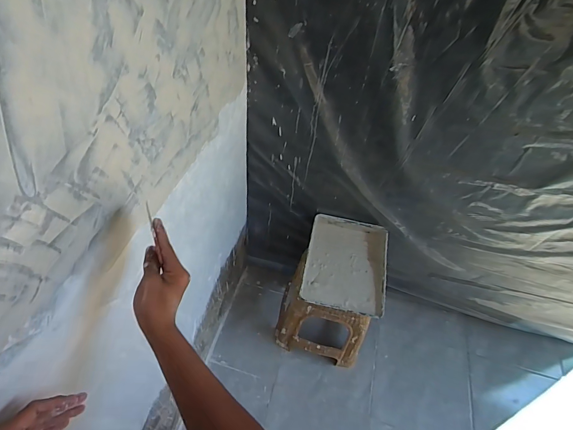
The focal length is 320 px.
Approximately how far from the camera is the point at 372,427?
4.098ft

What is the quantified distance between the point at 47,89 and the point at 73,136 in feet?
0.201

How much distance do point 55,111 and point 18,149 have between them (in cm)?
5.8

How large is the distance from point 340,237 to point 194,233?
58.5 centimetres

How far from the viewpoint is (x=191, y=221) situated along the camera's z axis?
78.7 centimetres

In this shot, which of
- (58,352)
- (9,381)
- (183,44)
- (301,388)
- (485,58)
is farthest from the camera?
(301,388)

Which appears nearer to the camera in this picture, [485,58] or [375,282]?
[485,58]

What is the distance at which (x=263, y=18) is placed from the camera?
2.478 ft

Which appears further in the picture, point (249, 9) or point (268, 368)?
point (268, 368)

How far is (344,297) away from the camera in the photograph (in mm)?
1083

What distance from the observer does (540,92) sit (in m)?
0.775

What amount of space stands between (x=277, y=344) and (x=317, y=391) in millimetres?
236

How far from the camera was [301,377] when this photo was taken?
1.344 meters

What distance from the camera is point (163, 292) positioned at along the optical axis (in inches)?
16.57

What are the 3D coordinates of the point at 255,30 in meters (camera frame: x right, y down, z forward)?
(-0.079, -0.447, 0.783)

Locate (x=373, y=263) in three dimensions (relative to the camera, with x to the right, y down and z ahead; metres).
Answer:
(0.301, 0.173, 1.176)

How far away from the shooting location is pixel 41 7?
28.8cm

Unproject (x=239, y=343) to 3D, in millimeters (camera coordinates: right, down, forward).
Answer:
(-209, 559, 1397)

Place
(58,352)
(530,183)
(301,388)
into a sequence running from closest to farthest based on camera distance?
(58,352) < (530,183) < (301,388)

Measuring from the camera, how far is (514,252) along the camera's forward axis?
1175mm

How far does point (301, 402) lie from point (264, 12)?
1.334m

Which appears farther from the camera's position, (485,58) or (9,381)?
(485,58)

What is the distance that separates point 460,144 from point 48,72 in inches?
36.20
